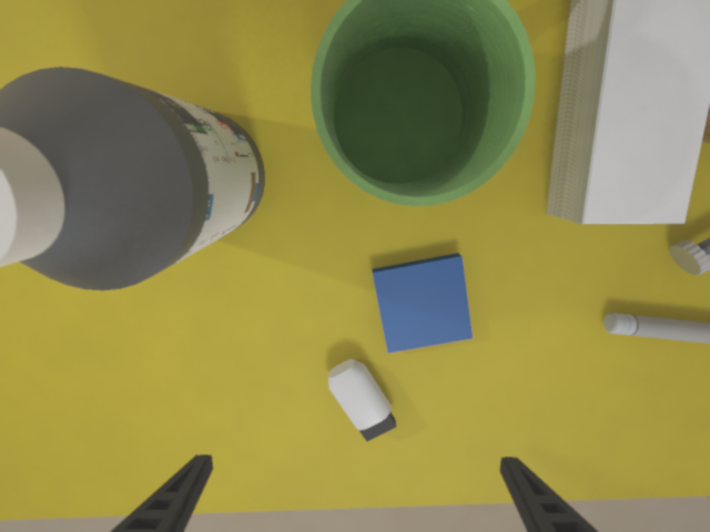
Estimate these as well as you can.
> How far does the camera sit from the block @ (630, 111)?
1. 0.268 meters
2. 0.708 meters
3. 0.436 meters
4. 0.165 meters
4. 0.165 meters
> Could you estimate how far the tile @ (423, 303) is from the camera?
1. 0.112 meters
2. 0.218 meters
2. 0.218 meters
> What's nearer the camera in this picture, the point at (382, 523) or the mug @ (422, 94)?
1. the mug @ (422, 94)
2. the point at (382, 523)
1. the mug @ (422, 94)
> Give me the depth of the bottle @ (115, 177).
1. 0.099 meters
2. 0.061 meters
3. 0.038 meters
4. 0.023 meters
1. 0.099 meters
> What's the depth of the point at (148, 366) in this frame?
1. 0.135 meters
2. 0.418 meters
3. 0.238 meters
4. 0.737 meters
3. 0.238 meters
